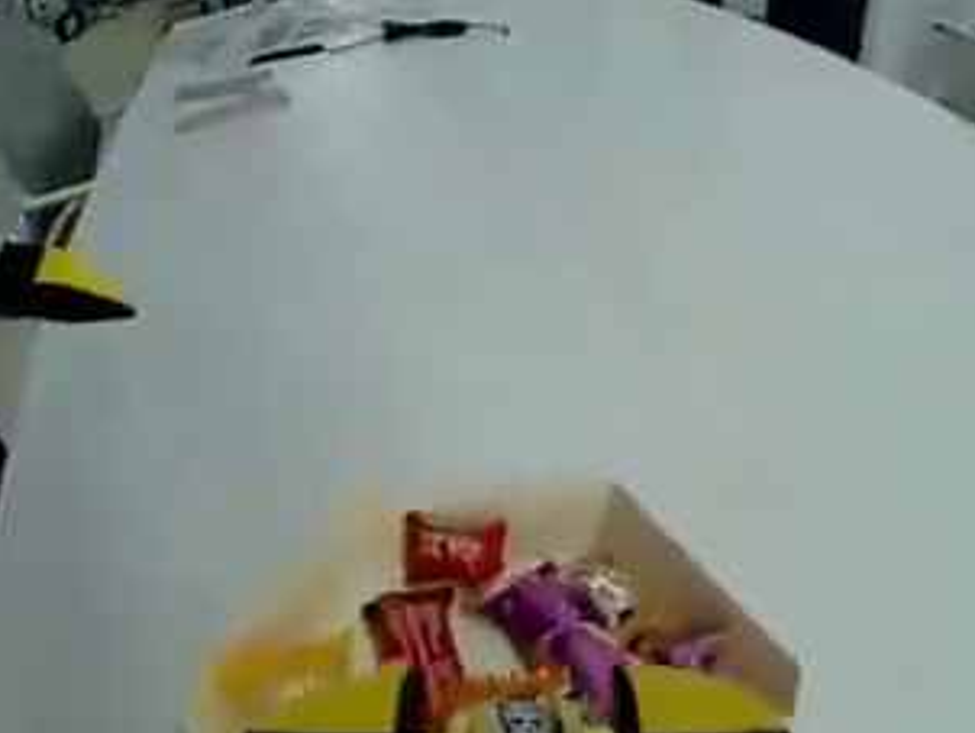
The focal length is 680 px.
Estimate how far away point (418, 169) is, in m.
0.586
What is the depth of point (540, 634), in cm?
23.6
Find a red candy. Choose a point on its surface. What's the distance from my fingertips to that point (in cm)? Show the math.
Where the fingertips would meet: pixel (580, 648), depth ≈ 12.8 cm
Red candy: pixel (460, 550), depth ≈ 26.6 cm
Forward = object depth - fingertip depth = 26.6 - 12.8 = 13.8 cm
Right of the fingertips ≈ -3.7 cm
Down from the fingertips ≈ 1.7 cm
Total distance = √(forward² + right² + down²) = √(13.8² + (-3.7)² + 1.7²) = 14.4 cm
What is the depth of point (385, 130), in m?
0.663
